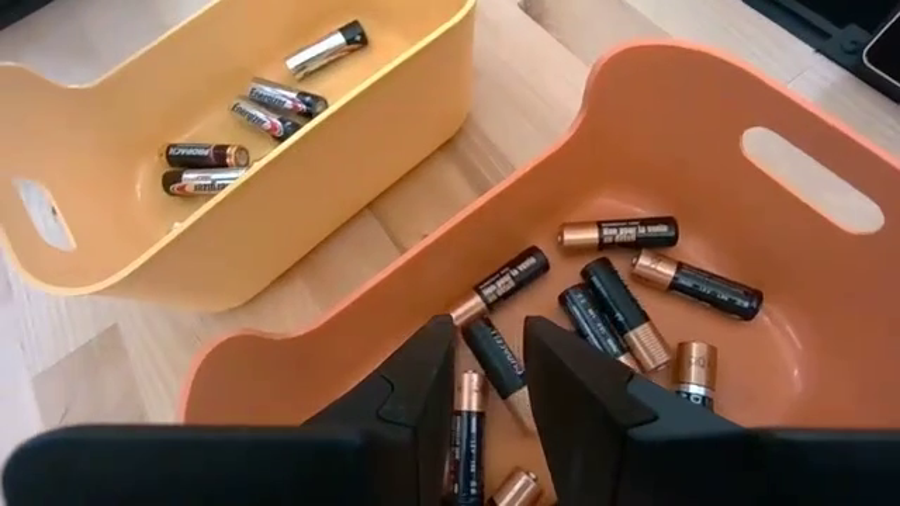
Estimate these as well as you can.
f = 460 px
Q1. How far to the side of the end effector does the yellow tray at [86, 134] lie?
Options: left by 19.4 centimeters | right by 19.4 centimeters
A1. left by 19.4 centimeters

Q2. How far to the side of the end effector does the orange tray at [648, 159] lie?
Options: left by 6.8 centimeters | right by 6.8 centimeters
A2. right by 6.8 centimeters

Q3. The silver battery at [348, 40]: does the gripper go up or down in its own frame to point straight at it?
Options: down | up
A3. up

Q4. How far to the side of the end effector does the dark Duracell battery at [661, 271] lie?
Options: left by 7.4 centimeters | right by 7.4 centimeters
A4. right by 7.4 centimeters

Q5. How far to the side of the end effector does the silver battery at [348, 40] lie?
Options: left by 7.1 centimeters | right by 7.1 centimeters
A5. left by 7.1 centimeters

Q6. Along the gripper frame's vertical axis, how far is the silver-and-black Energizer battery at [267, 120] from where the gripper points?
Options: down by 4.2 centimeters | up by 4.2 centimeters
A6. up by 4.2 centimeters

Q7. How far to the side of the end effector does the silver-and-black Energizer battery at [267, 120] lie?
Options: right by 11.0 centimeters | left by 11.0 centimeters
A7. left by 11.0 centimeters

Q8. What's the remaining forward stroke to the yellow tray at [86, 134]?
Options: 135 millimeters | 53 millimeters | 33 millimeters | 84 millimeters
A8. 135 millimeters

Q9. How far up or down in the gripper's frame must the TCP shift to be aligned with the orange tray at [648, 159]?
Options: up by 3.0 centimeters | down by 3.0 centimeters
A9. up by 3.0 centimeters

